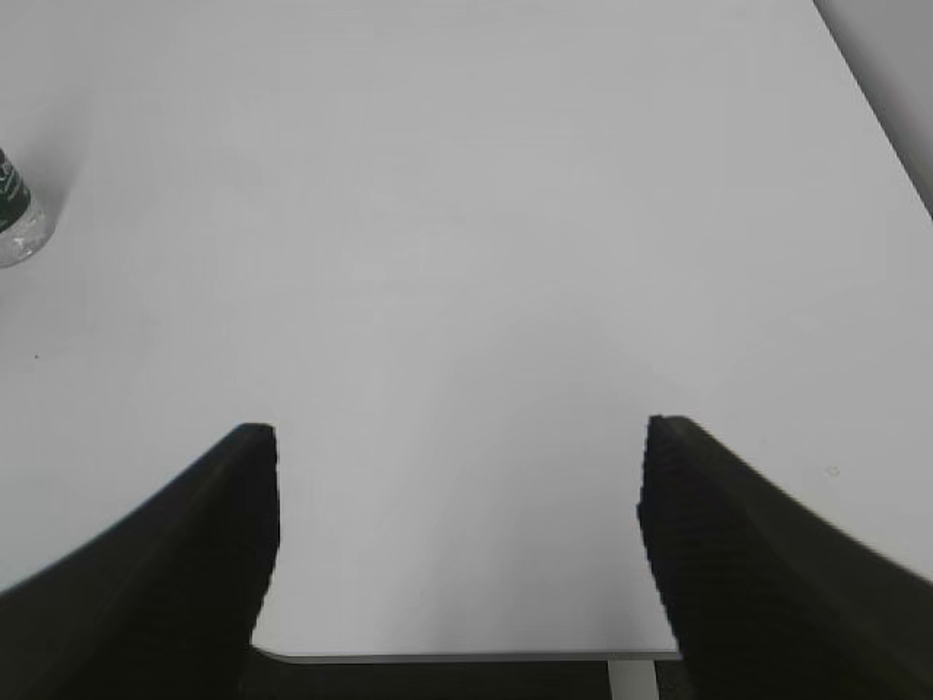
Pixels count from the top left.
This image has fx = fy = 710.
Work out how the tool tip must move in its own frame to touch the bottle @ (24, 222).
25.6cm left / 5.0cm down / 32.5cm forward
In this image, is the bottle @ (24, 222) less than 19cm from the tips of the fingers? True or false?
false
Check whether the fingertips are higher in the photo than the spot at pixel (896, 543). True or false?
true
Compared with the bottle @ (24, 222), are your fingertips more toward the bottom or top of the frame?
bottom
